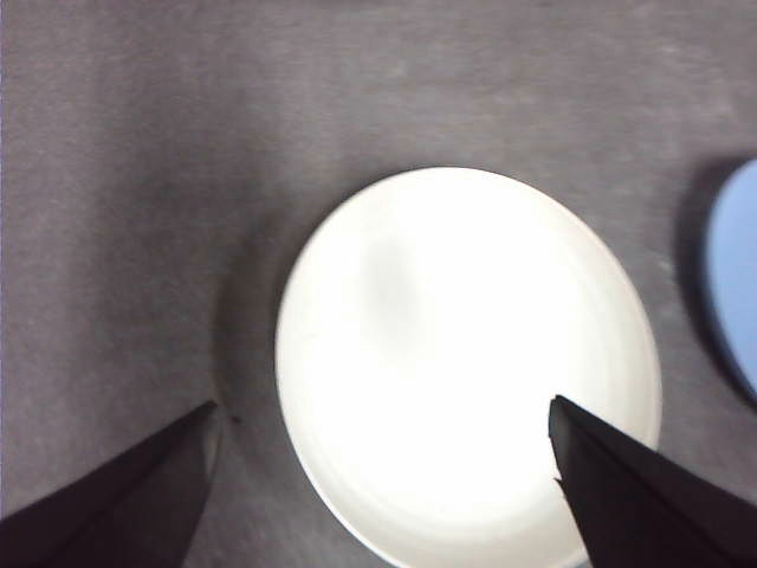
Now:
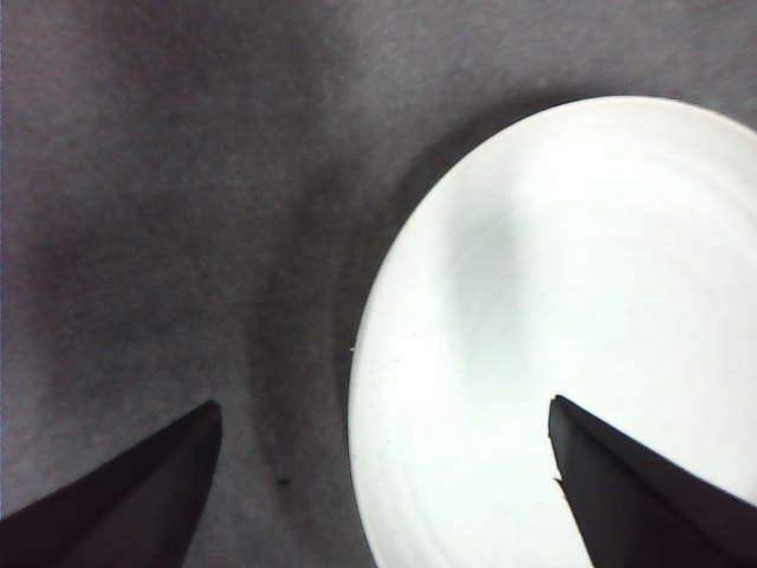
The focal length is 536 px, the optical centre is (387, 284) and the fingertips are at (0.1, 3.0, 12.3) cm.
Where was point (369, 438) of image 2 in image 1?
[293, 396]
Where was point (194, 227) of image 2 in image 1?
[177, 252]
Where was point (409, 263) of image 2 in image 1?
[316, 268]
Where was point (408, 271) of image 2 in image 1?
[315, 274]
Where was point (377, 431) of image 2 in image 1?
[299, 390]
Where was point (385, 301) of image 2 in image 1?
[299, 291]
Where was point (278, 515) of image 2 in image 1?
[232, 442]
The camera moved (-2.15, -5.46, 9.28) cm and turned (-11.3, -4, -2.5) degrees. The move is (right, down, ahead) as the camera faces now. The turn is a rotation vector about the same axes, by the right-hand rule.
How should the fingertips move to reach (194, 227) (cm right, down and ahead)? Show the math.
Same point in image 1: (177, 252)
Lens distortion: small
With the camera's turn undone = (177, 252) rotated by (11.3, 4, 2.5) degrees = (217, 137)
Disparity in y = 137 - 227 = -90 px
Pixels from centre = 137 - 284 = -147 px
Depth = (focal length · move down - pixels from centre · move ahead) / disparity = (536 · (-5.46) - (-147) · 9.28) / (-90) = (-2926.56 - (-1364.16)) / (-90) = -1562.4 / (-90) = 17.4 cm
Right of the camera = (x - centre x) · depth / focal length = (194 - 387) · 17.4 / 536 = -6.3 cm
Down from the camera = (y - centre y) · depth / focal length = (227 - 284) · 17.4 / 536 = -1.9 cm
Offset = (right, down, depth) - fingertips = (-6.3, -1.9, 17.4) - (0.1, 3.0, 12.3) = (-6.4, -4.9, 5.1) cm
If I closed now, would that point be between the fingertips? no
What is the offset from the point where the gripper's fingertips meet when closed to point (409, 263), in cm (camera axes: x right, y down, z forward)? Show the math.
Same point in image 1: (316, 268)
Lens distortion: small
With the camera's turn undone = (316, 268) rotated by (11.3, 4, 2.5) degrees = (356, 158)
Disparity in y = 158 - 263 = -105 px
Pixels from centre = 158 - 284 = -126 px
Depth = (focal length · move down - pixels from centre · move ahead) / disparity = (536 · (-5.46) - (-126) · 9.28) / (-105) = (-2926.56 - (-1169.28)) / (-105) = -1757.28 / (-105) = 16.7 cm
Right of the camera = (x - centre x) · depth / focal length = (409 - 387) · 16.7 / 536 = 0.7 cm
Down from the camera = (y - centre y) · depth / focal length = (263 - 284) · 16.7 / 536 = -0.7 cm
Offset = (right, down, depth) - fingertips = (0.7, -0.7, 16.7) - (0.1, 3.0, 12.3) = (0.6, -3.7, 4.4) cm
If I closed now, would that point be between the fingertips? no
